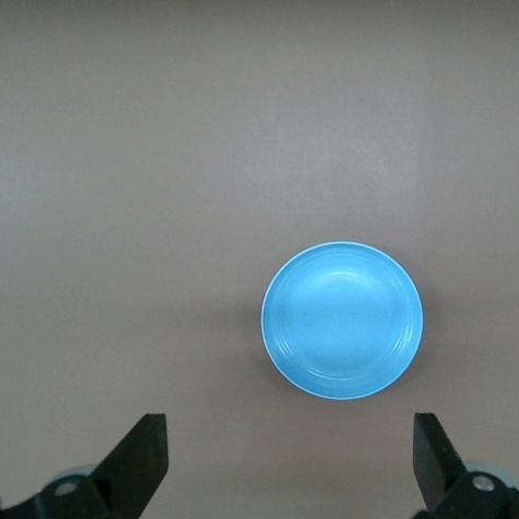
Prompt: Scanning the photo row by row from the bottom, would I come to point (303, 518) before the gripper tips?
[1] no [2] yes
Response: [2] yes

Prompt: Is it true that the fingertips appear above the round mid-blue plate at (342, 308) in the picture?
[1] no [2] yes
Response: [1] no

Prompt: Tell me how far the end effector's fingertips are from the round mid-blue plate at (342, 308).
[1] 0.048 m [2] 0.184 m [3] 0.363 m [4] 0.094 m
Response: [3] 0.363 m

